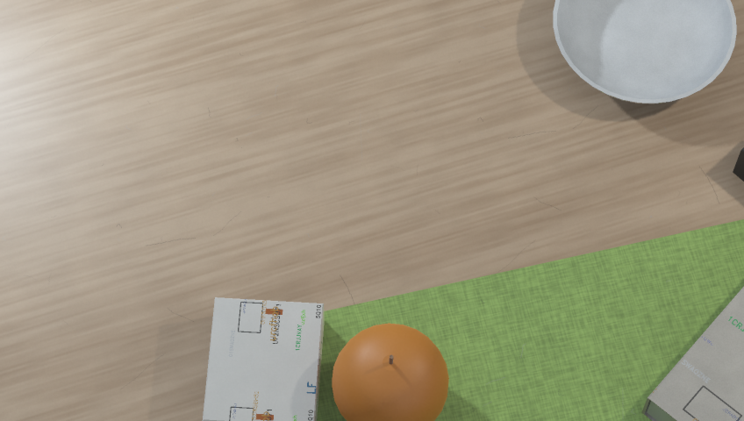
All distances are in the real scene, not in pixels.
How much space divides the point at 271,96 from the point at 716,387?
37.5cm

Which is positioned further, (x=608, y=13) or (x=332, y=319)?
(x=608, y=13)

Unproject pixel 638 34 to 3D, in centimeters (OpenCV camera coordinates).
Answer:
(19.2, -12.7, 143.2)

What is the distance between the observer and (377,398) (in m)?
1.246

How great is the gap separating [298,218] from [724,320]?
297mm

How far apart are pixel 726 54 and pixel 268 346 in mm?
386

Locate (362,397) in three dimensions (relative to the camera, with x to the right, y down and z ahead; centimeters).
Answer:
(-0.6, 11.8, 125.0)

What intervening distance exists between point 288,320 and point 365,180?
13.2 centimetres

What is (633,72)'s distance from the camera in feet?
4.655

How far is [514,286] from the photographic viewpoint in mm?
1349

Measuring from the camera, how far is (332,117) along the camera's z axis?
4.614ft

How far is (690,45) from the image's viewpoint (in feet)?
4.684

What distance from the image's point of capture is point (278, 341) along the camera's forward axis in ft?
4.263

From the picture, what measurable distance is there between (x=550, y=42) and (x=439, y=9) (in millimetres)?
85

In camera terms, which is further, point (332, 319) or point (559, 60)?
point (559, 60)

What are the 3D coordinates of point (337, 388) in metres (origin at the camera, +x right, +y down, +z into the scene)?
(-0.022, 0.113, 1.265)

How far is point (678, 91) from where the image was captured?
4.587ft

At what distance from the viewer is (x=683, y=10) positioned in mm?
1438

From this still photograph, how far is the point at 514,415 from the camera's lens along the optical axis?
1309mm
